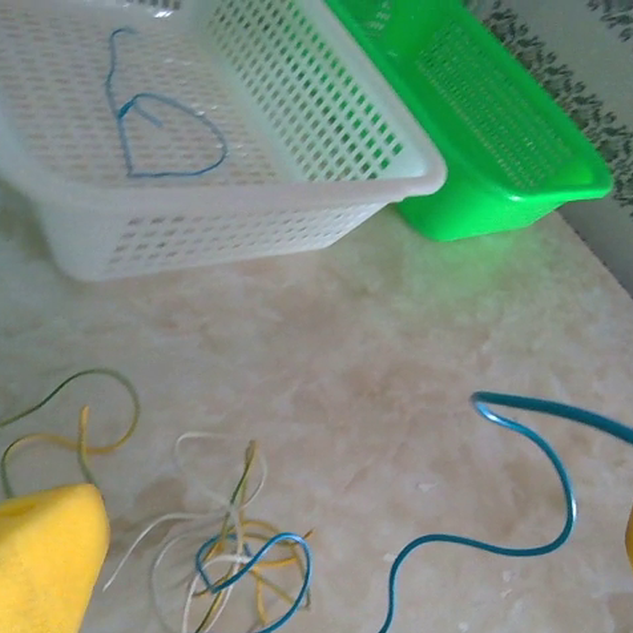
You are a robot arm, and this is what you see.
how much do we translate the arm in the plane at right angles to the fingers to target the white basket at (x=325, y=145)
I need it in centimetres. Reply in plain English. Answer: Needs 3.3 cm to the left and 1.8 cm up to point at the white basket at (x=325, y=145).
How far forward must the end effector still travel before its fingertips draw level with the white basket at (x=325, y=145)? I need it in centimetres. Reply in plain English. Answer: Around 35.9 cm forward.
